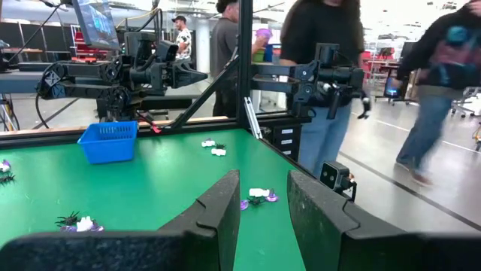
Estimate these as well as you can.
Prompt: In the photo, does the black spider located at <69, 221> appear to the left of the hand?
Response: yes

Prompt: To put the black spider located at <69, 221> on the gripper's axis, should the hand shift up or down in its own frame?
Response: down

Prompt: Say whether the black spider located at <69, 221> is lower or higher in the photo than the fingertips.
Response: lower

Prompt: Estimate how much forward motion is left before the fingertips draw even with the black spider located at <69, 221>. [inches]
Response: 7.6 in

